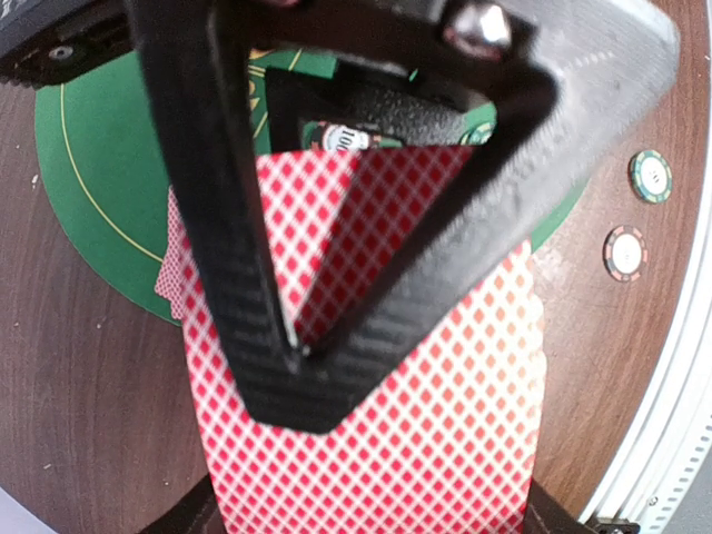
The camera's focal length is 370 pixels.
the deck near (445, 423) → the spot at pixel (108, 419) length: 29.1 cm
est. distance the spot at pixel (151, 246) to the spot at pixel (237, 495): 20.7 cm
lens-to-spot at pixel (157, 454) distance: 23.5 cm
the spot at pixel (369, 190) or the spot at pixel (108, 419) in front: the spot at pixel (369, 190)
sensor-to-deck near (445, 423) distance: 6.0 cm
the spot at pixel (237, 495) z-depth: 6.3 cm
